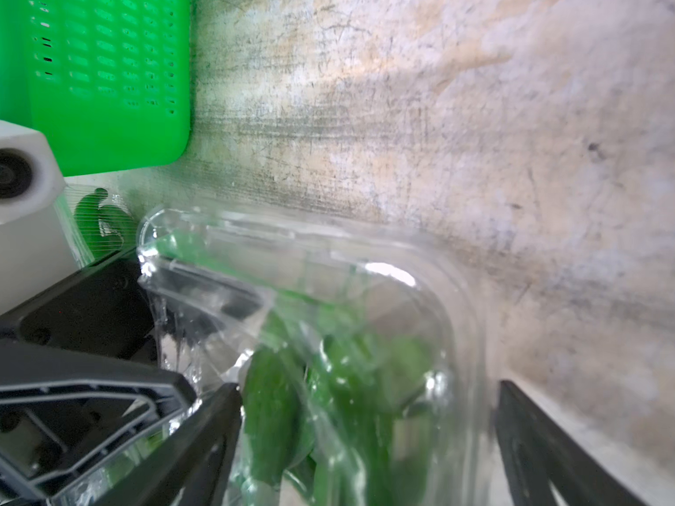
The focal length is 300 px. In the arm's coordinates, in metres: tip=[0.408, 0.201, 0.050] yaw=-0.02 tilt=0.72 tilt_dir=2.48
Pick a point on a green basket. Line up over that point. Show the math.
Green basket: at (72, 53)
Spot straight below the gripper: (422, 356)
Offset right in the image ≈ -0.165 m
Offset up in the image ≈ 0.134 m
Image right, in the arm's axes = (cos(yaw), sin(yaw)) = (cos(-0.02), sin(-0.02)) = (1.000, -0.020)
Image up, in the arm's axes = (-sin(yaw), cos(yaw)) = (0.020, 1.000)
Move = offset right × image right + offset up × image up = -0.165 × (1.000, -0.020) + 0.134 × (0.020, 1.000) = (-0.162, 0.137) m
Target = tip + move = (0.408, 0.201) + (-0.162, 0.137) = (0.246, 0.338) m
Distance to move = √((-0.162)² + 0.137²) = 0.212 m
Already lined up (within 0.02 m)? 0.212 ≥ 0.02, so no
